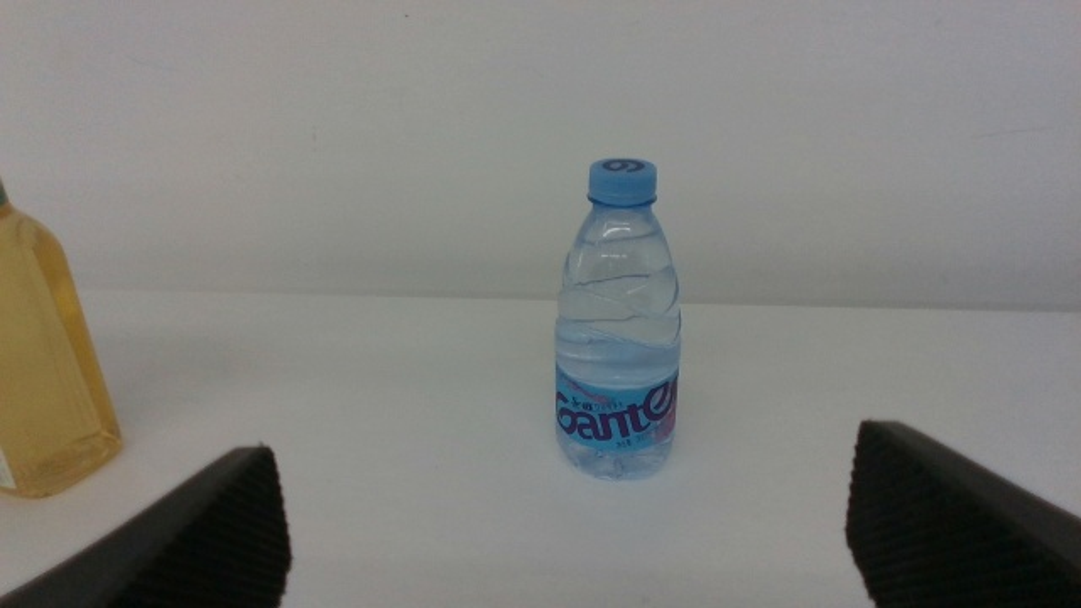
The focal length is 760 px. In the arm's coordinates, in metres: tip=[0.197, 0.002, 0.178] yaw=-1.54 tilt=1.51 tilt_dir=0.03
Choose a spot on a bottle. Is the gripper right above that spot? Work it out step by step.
Bottle: at (617, 323)
Where the gripper would land: below the image
Gap right in the image: about 0.030 m
Gap up in the image: about 0.221 m
Image right, in the arm's axes = (cos(yaw), sin(yaw)) = (cos(-1.54), sin(-1.54)) = (0.031, -1.000)
Image up, in the arm's axes = (-sin(yaw), cos(yaw)) = (1.000, 0.031)
Move = gap right * image right + gap up * image up = 0.030 * (0.031, -1.000) + 0.221 * (1.000, 0.031) = (0.222, -0.023) m
New position = tip + move = (0.197, 0.002) + (0.222, -0.023) = (0.419, -0.021) m
Length of the move = sqrt(0.222^2 + (-0.023)^2) = 0.223 m
Lined up (within 0.02 m)? 0.223 >= 0.02, so no
